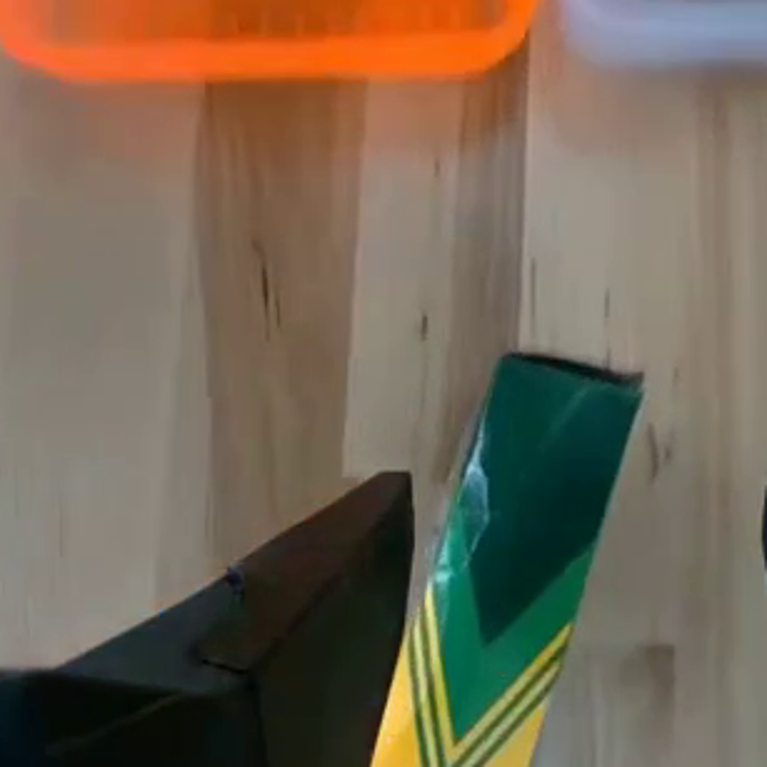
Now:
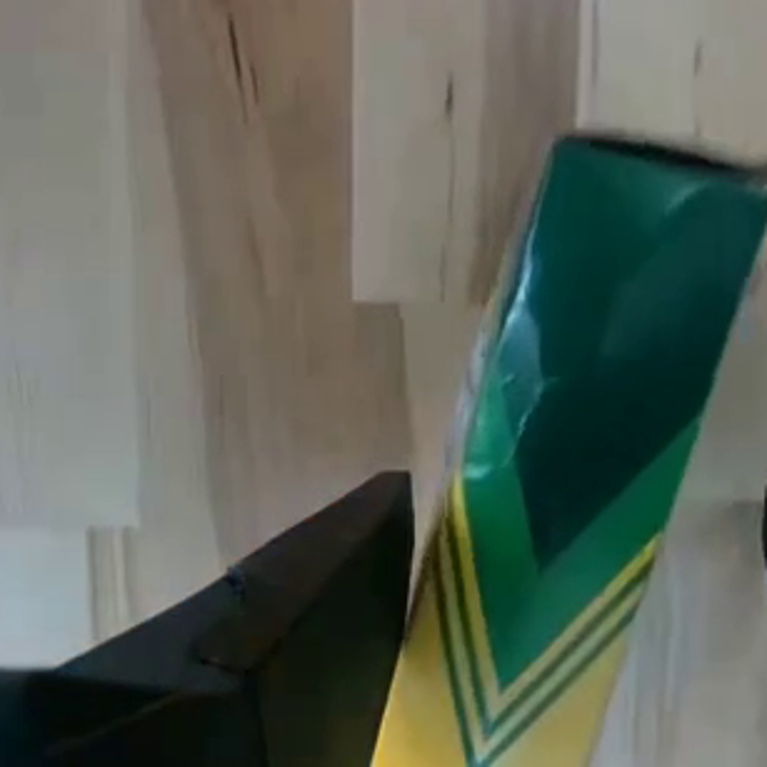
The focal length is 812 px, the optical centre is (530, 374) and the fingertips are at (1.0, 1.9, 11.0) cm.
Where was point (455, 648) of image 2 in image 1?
[423, 709]
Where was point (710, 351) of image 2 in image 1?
[605, 494]
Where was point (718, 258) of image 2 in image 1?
[608, 435]
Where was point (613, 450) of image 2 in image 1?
[542, 561]
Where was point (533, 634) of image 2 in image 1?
[483, 697]
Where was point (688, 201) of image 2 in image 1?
[588, 395]
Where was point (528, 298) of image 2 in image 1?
[481, 458]
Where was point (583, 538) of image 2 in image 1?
[515, 625]
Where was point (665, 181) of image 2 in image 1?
[574, 382]
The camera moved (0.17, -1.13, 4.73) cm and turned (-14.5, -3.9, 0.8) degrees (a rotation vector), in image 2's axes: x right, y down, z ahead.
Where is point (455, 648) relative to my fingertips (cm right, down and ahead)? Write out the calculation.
Same point in image 1: (423, 709)
Lens distortion: small
Without the rotation = (423, 709) rotated by (14.5, 3.9, -0.8) degrees = (487, 487)
Shift in y = 487 - 648 = -161 px
Pixels from centre = 487 - 374 = 113 px
Depth = (focal length * move down - pixels from centre * move ahead) / shift = (812 * (-1.13) - 113 * 4.73) / (-161) = (-917.56 - 534.49) / (-161) = -1452.05 / (-161) = 9.0 cm
Right of the camera = (x - centre x) * depth / focal length = (455 - 530) * 9.0 / 812 = -0.8 cm
Down from the camera = (y - centre y) * depth / focal length = (648 - 374) * 9.0 / 812 = 3.0 cm
From the fingertips = (right, down, depth) - fingertips = (-0.8, 3.0, 9.0) - (1.0, 1.9, 11.0) = (-1.8, 1.1, -2.0) cm
Would closing now pinch that exact spot? yes
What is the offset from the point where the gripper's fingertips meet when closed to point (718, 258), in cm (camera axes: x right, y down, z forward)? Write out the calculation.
Same point in image 1: (608, 435)
Lens distortion: small
Without the rotation = (608, 435) rotated by (14.5, 3.9, -0.8) degrees = (665, 226)
Shift in x = 665 - 718 = -53 px
Pixels from centre = 665 - 530 = 135 px
Depth = (focal length * move right - pixels from centre * move ahead) / shift = (812 * 0.17 - 135 * 4.73) / (-53) = (138.04 - 638.55) / (-53) = -500.51 / (-53) = 9.4 cm
Right of the camera = (x - centre x) * depth / focal length = (718 - 530) * 9.4 / 812 = 2.2 cm
Down from the camera = (y - centre y) * depth / focal length = (258 - 374) * 9.4 / 812 = -1.3 cm
From the fingertips = (right, down, depth) - fingertips = (2.2, -1.3, 9.4) - (1.0, 1.9, 11.0) = (1.2, -3.2, -1.6) cm
Would closing now pinch that exact spot? no
